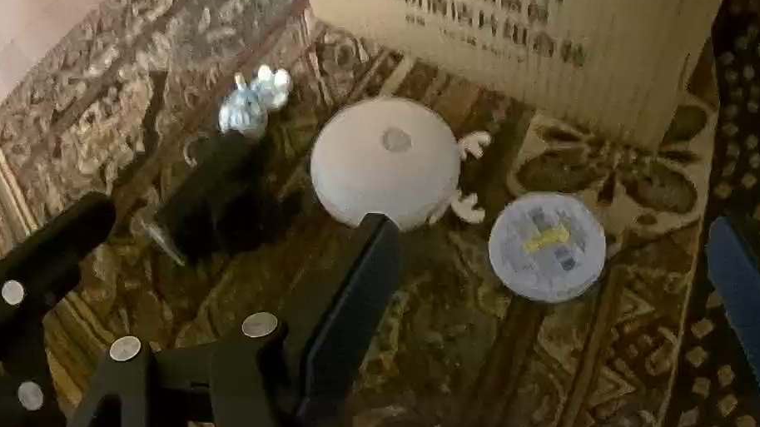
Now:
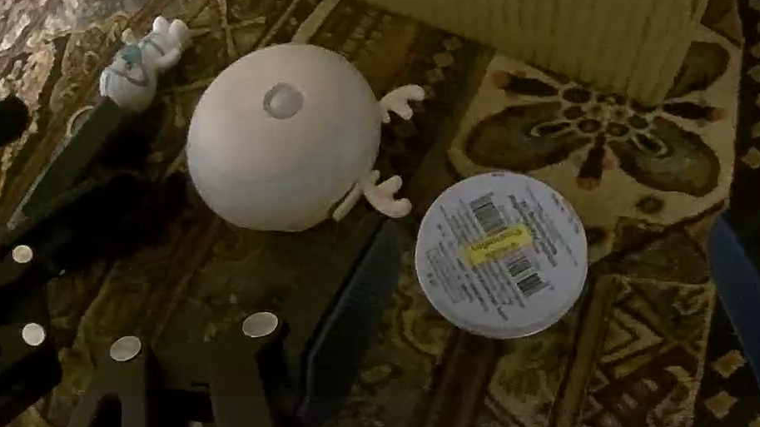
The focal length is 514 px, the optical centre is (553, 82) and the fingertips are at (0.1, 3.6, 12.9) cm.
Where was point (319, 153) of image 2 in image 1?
[422, 177]
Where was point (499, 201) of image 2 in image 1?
[547, 212]
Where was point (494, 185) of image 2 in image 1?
[543, 201]
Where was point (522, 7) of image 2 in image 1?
[560, 80]
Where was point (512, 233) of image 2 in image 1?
[557, 232]
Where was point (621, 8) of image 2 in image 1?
[630, 85]
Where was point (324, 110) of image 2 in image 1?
[425, 147]
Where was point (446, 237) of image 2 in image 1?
[512, 234]
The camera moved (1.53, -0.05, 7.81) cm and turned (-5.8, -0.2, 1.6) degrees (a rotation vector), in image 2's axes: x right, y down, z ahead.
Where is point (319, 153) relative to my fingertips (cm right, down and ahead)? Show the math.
In image 1: (422, 177)
Lens distortion: too large to triangulate
Estimated depth ≈ 14.1 cm
Right of the camera ≈ -7.0 cm
Down from the camera ≈ 2.1 cm
From the fingertips = (right, down, depth) - fingertips = (-7.0, 2.1, 14.1) - (0.1, 3.6, 12.9) = (-7.1, -1.5, 1.2) cm
Between the fingers? no
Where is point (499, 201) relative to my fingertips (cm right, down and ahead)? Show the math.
In image 1: (547, 212)
Lens distortion: small
Corrected for the turn = (547, 212) rotated by (5.8, 0.2, -1.6) degrees = (552, 158)
Shift in x = 552 - 499 = 53 px
Pixels from centre = 552 - 553 = -1 px
Depth = (focal length × move right - pixels from centre × move ahead) / shift = (514 × 1.53 - (-1) × 7.81) / 53 = (786.42 - (-7.81)) / 53 = 794.23 / 53 = 15.0 cm
Right of the camera = (x - centre x) × depth / focal length = (499 - 553) × 15.0 / 514 = -1.6 cm
Down from the camera = (y - centre y) × depth / focal length = (201 - 82) × 15.0 / 514 = 3.5 cm
From the fingertips = (right, down, depth) - fingertips = (-1.6, 3.5, 15.0) - (0.1, 3.6, 12.9) = (-1.7, -0.1, 2.1) cm
Between the fingers? no
